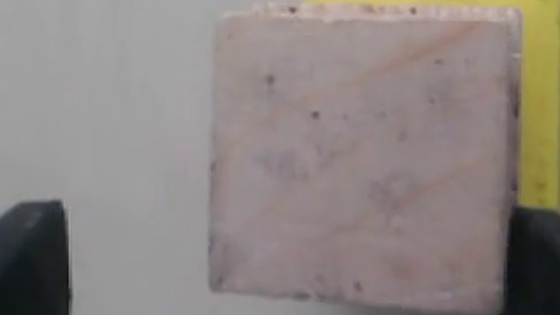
> How wide is the smallest wood cube near (x=365, y=138), for grasping purposes in cm? Answer in JSON.
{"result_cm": 4.1}
